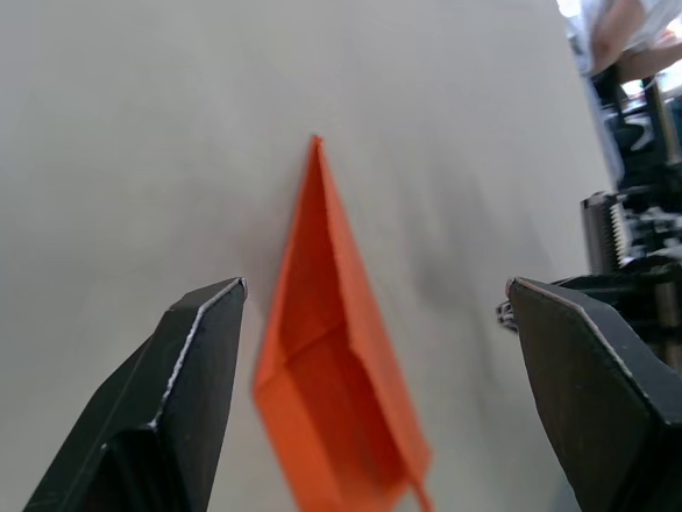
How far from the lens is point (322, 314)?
0.542 ft

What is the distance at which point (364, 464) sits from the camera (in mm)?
165

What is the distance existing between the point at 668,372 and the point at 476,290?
188 mm

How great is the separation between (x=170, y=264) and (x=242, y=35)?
0.089 m

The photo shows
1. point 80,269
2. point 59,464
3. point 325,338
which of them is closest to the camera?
point 59,464

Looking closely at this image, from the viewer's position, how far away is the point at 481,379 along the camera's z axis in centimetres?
23.4

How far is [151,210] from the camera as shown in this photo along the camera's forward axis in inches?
4.96

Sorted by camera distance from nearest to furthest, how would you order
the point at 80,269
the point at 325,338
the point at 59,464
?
the point at 59,464
the point at 80,269
the point at 325,338

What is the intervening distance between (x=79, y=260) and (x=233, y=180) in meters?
0.053

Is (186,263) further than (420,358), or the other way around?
(420,358)

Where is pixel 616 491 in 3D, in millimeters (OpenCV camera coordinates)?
(38, 32, 62)

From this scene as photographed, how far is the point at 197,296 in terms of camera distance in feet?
0.271

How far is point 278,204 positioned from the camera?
0.519ft

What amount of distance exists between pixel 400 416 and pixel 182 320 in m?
0.130

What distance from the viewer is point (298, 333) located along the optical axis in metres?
0.156

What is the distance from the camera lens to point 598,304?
0.253 feet

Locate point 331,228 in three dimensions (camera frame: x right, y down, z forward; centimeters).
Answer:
(-0.4, -1.0, 17.5)

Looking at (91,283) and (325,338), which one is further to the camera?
(325,338)

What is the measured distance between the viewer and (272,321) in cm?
14.8

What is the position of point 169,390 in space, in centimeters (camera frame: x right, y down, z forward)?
(-2.3, 1.8, 6.0)

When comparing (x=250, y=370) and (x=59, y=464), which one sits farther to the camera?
(x=250, y=370)

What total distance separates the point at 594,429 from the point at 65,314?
110 mm
